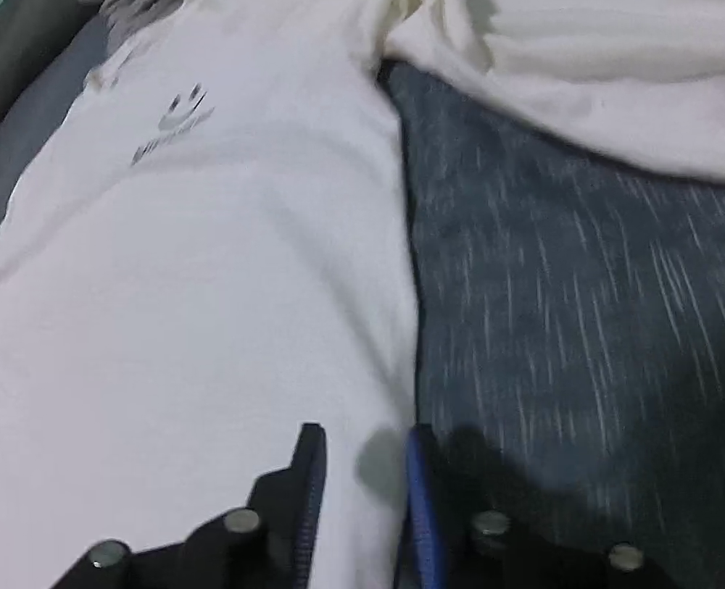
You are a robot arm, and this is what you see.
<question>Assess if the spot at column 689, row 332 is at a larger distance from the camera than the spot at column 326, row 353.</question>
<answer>No</answer>
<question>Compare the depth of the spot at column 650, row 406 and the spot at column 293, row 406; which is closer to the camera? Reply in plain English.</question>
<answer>In the comparison between the spot at column 650, row 406 and the spot at column 293, row 406, the closer to the camera is the spot at column 650, row 406.</answer>
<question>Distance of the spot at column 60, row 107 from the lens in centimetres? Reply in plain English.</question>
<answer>The camera is separated from the spot at column 60, row 107 by 50.7 cm.</answer>
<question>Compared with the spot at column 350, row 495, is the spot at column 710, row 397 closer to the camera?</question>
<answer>Yes</answer>
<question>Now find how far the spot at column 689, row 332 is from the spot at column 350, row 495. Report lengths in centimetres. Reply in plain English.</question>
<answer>The vector from the spot at column 350, row 495 to the spot at column 689, row 332 has a length of 11.5 cm.</answer>
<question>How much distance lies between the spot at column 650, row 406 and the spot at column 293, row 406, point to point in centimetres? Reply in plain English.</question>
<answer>The straight-line distance between the spot at column 650, row 406 and the spot at column 293, row 406 is 11.7 cm.</answer>
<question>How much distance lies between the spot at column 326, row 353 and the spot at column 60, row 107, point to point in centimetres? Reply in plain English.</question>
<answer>The spot at column 326, row 353 and the spot at column 60, row 107 sit about 63.5 cm from each other.</answer>
